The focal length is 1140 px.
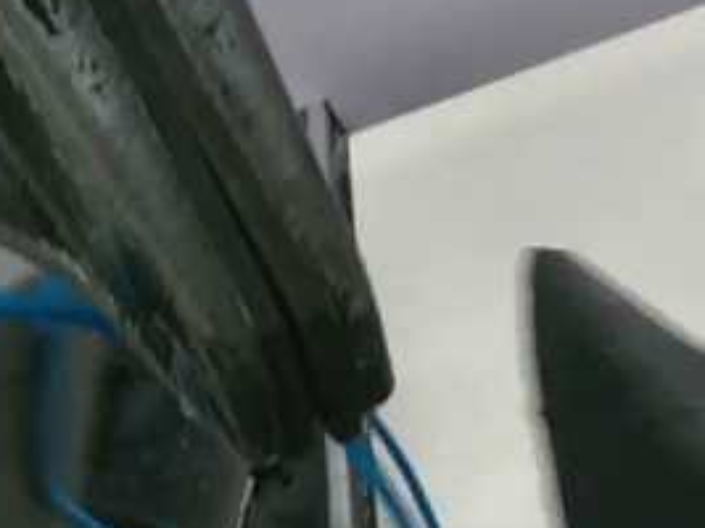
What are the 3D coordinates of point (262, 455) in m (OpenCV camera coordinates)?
(-0.006, 0.012, 0.076)

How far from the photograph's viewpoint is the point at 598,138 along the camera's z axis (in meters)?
0.582

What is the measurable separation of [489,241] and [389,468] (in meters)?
0.127

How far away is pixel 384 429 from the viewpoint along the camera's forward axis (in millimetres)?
522

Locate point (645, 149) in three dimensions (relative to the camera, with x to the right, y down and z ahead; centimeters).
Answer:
(14.5, -5.8, 56.6)

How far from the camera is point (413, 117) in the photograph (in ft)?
2.141

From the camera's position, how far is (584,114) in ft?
1.960

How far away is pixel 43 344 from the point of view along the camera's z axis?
4.50 inches

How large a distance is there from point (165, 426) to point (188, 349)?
1.075ft

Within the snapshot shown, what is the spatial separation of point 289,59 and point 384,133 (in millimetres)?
76

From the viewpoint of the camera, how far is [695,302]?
1.639 feet

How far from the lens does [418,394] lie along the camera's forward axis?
0.531 meters

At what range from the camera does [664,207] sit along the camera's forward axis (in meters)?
0.538

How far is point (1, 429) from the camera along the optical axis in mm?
101

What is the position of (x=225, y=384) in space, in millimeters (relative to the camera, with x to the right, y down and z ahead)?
(-8, 7, 72)
